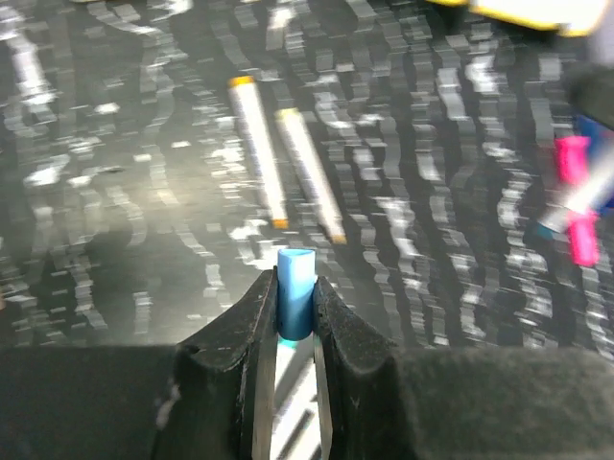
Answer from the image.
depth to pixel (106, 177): 23.3 cm.
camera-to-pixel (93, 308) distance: 23.0 cm.
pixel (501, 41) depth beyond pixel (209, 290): 13.6 cm.
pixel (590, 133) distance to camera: 46.9 cm.
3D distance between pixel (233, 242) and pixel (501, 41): 36.1 cm.
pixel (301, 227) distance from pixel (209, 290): 8.4 cm.
